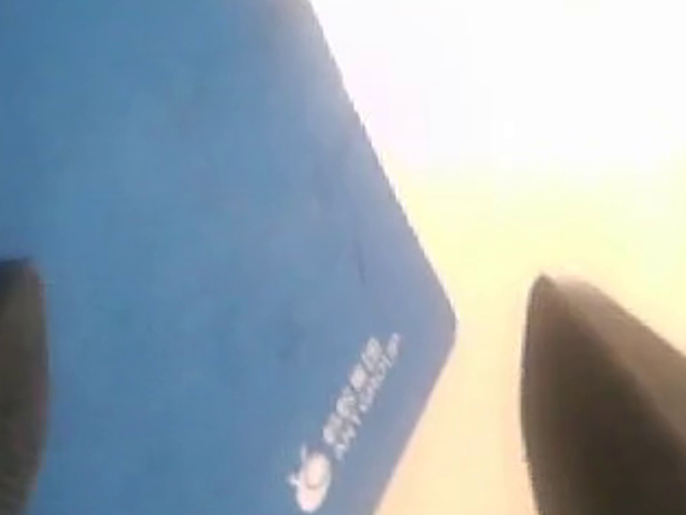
Prompt: Which one is deeper in the image, point (680, 326) or point (465, 249)? Reply in plain English.
Response: Of point (465, 249) and point (680, 326), the camera is farther from point (680, 326).

Prompt: Along the camera's viewing axis, how much farther is point (676, 318) than point (495, 381)? A rough figure will do. Reply in plain English.
Response: Relative to point (495, 381), point (676, 318) is further back by 24cm.

Prompt: depth of point (471, 434)
A rough figure will do. Reply in plain English.
Response: Point (471, 434) has a depth from the camera of 34cm.

Prompt: Camera distance of point (676, 18)? A rough figure will do. Reply in plain English.
Response: The camera's distance to point (676, 18) comes out to 58cm.

